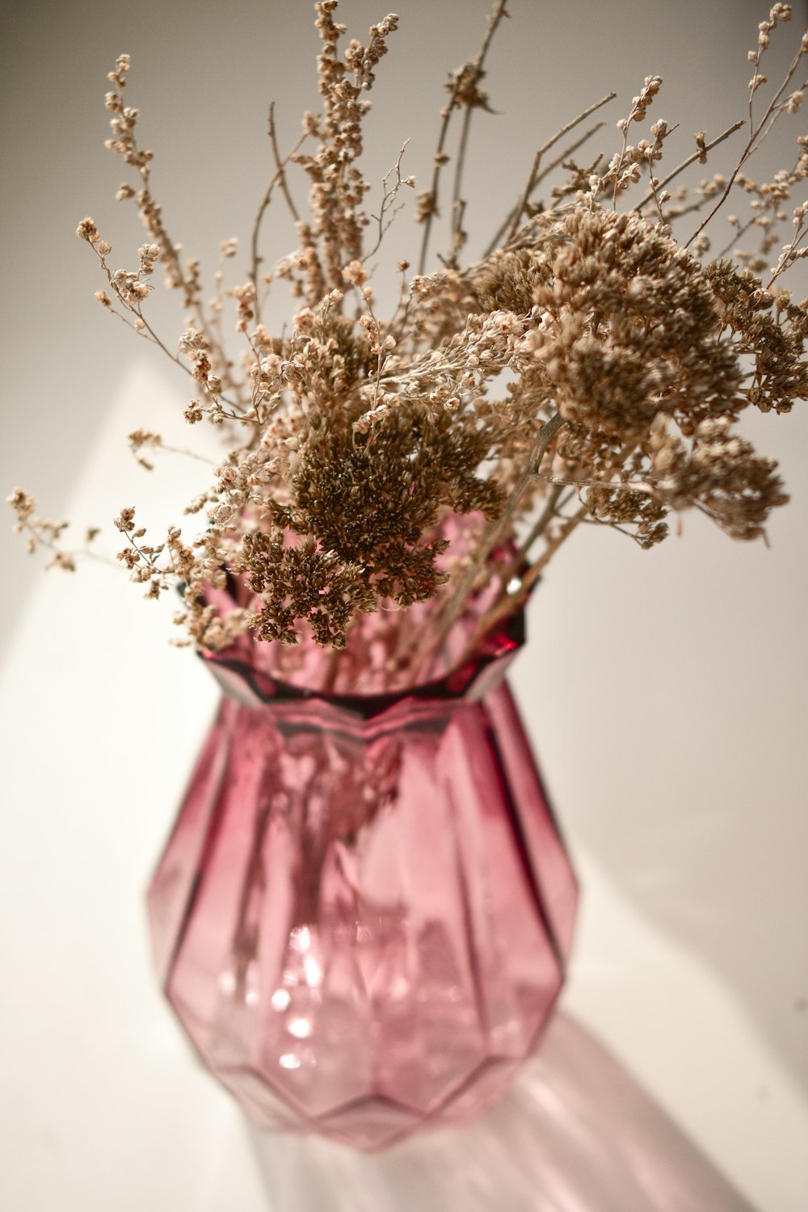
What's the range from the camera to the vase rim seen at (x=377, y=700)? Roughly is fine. approx. 45 centimeters
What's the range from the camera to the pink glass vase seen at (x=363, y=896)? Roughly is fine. approx. 49 centimeters
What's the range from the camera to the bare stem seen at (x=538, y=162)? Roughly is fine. approx. 40 centimeters
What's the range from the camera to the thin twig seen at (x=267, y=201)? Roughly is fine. approx. 43 centimeters
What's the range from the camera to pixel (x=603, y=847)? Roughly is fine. approx. 66 centimeters
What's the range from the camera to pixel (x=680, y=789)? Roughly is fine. approx. 67 centimeters
